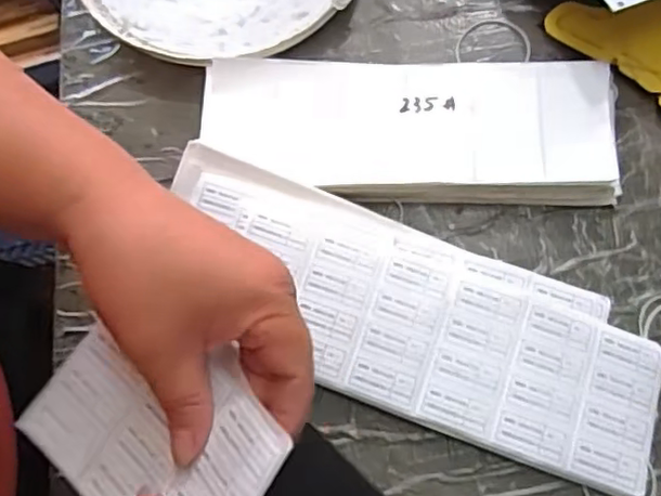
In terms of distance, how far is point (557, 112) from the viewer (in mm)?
398

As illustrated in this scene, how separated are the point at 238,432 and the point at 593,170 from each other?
0.815 ft

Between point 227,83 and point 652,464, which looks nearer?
point 652,464

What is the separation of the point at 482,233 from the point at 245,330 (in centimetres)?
19.1

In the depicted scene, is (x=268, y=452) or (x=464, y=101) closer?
(x=268, y=452)

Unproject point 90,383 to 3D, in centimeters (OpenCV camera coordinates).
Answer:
(-11.3, 6.3, 33.6)

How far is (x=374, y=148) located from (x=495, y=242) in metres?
0.096

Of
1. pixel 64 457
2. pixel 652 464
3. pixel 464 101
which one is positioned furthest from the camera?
pixel 464 101

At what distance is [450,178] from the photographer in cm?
39.8

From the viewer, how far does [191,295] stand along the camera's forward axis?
0.905ft

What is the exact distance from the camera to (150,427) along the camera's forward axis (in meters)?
0.320

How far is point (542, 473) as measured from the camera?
37.5cm

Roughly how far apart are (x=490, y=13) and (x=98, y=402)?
13.60 inches

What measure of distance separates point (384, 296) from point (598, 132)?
166mm

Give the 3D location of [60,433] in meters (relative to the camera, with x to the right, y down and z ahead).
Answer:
(-0.126, 0.085, 0.336)

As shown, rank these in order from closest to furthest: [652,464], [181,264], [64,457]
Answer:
[181,264], [64,457], [652,464]

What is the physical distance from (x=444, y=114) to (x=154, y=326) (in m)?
0.228

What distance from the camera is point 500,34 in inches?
17.51

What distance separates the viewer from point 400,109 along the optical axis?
0.417 metres

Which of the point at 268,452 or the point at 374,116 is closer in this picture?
the point at 268,452

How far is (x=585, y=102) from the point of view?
15.68 inches

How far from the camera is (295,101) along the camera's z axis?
42.4 cm

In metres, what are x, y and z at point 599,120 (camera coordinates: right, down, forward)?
(0.168, -0.079, 0.394)
